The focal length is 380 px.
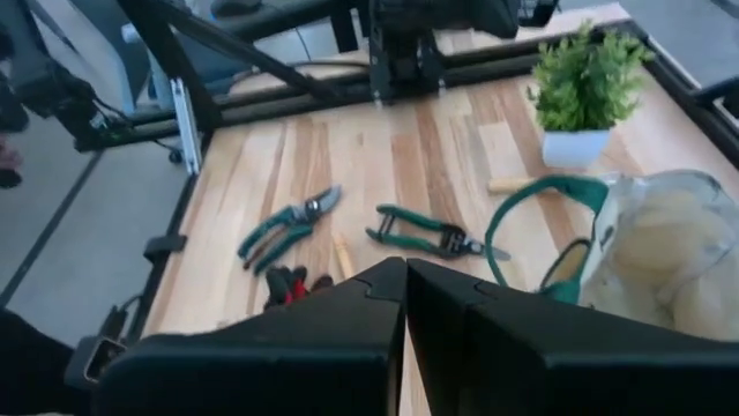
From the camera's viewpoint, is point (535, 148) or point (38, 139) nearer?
point (535, 148)

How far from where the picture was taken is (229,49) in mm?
571

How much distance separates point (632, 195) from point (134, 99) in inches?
68.81

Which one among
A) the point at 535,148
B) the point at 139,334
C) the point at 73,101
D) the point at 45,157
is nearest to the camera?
the point at 139,334

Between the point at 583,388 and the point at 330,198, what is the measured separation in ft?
1.579

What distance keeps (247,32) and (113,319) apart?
0.648 m

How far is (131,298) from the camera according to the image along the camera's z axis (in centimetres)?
47.6

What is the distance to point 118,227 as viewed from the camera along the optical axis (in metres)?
1.781

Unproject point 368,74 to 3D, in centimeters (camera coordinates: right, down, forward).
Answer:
(-0.2, -24.3, 67.2)

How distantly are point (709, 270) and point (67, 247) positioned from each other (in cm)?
224.0

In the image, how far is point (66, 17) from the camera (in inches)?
133.37

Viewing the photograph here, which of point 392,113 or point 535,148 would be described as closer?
point 535,148

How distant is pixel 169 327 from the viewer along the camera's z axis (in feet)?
1.469

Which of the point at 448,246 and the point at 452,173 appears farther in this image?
the point at 452,173

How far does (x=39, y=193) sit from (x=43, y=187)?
41mm

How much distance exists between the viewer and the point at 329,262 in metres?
0.463

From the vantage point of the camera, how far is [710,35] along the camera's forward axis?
1.942m

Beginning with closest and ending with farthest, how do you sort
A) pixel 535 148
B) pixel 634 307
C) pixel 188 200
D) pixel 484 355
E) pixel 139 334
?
pixel 484 355
pixel 634 307
pixel 139 334
pixel 535 148
pixel 188 200

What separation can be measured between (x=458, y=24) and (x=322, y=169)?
0.301 meters

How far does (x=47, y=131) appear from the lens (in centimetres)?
247.2

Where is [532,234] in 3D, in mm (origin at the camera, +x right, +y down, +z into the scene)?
(189, 28, 435)

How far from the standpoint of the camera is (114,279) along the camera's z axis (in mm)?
1591

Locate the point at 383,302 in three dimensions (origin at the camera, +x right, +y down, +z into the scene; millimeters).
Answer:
(2, 16, 65)
